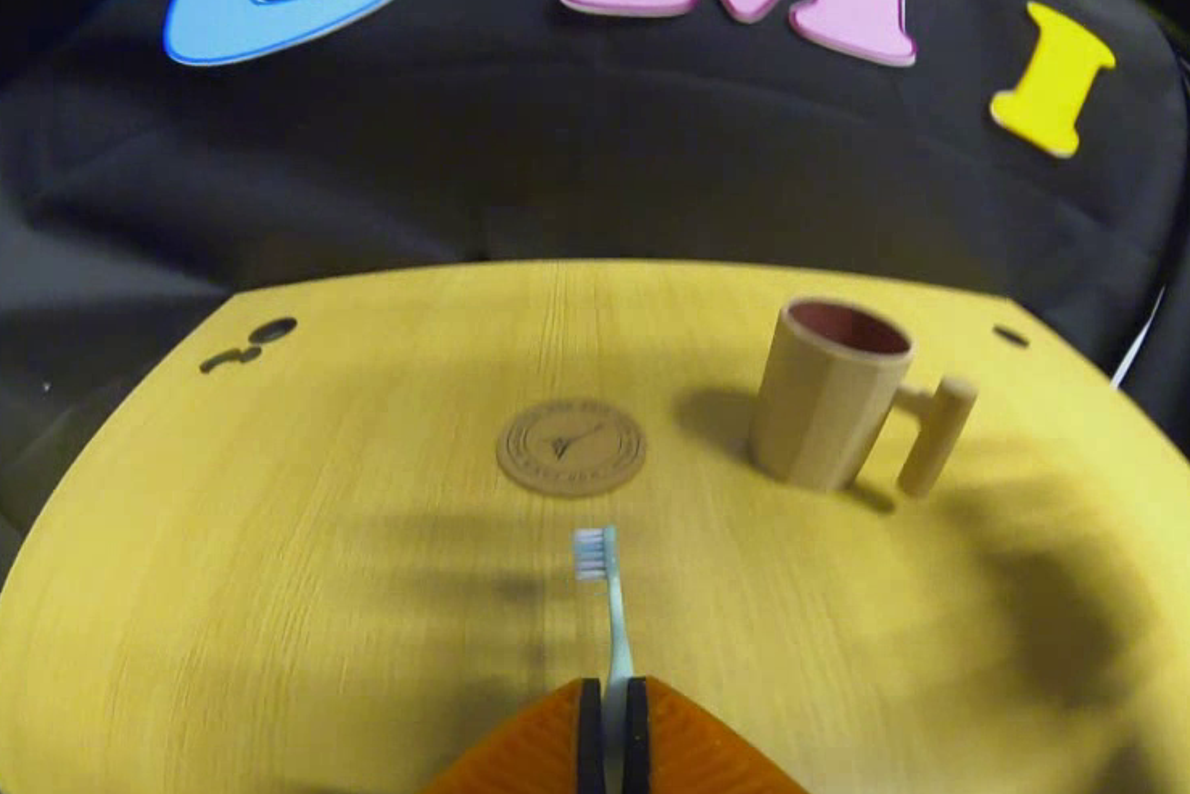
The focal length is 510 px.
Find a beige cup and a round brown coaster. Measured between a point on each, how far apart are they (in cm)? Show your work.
Beige cup: pixel (831, 392), depth ≈ 23.2 cm
Round brown coaster: pixel (574, 445), depth ≈ 31.5 cm
Difference across the image ≈ 13.3 cm
Depth difference = 31.5 - 23.2 = 8.3 cm
Total distance = √(difference across the image² + depth difference²) = √(13.3² + 8.3²) = 15.7 cm
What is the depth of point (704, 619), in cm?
22.5
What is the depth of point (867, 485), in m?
0.287
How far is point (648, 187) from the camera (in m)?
0.441
